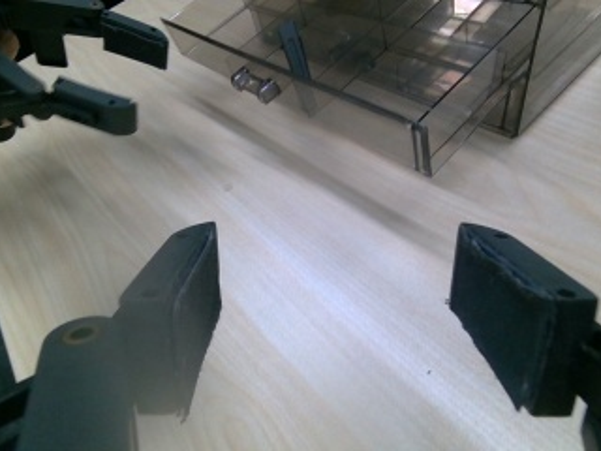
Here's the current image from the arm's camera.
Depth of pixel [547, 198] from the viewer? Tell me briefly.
Measured from the camera, pixel [547, 198] is 193 mm away.

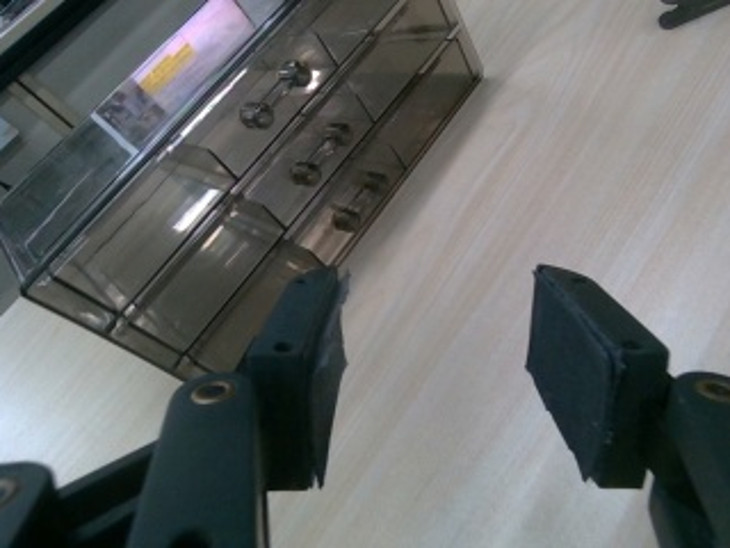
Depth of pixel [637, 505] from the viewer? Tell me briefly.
Measured from the camera, pixel [637, 505] is 137 mm away.

